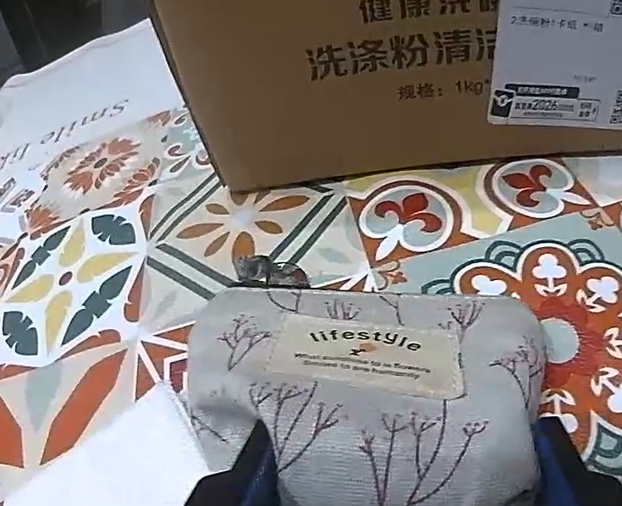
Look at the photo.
what is distance between the brown corrugated cardboard box at pixel (x=440, y=0) and the patterned tile-print cloth at pixel (x=76, y=262)
A rough figure will do. Tell me briefly.
Answer: Looks like 19 centimetres.
In the actual world, pixel (x=142, y=377) is how far from pixel (x=229, y=63)? A rough figure will do. Tell me briefly.
Answer: Just about 12 centimetres.
What's the distance from my viewpoint to pixel (x=229, y=63)? A rough figure will do. Tell me briefly.
Answer: That's 18 centimetres.
Tell me which of the patterned tile-print cloth at pixel (x=76, y=262) and pixel (x=557, y=162) is more distant from the lens. Tell me briefly.
Answer: The patterned tile-print cloth at pixel (x=76, y=262) is the more distant one.
